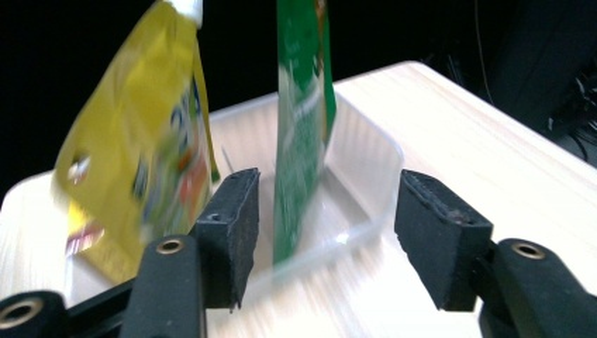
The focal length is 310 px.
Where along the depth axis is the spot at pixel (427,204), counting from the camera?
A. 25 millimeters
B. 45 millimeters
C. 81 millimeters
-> C
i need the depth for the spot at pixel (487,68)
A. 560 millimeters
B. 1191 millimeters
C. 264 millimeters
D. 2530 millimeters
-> B
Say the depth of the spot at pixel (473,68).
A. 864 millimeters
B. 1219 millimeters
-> B
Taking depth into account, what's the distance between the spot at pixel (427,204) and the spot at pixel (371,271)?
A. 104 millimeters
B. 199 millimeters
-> B
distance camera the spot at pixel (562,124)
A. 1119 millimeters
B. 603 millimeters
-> A
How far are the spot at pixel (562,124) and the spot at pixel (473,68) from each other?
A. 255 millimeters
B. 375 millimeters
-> B
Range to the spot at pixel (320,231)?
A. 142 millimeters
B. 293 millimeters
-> B
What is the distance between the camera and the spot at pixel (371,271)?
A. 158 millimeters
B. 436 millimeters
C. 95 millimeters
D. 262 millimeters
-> D
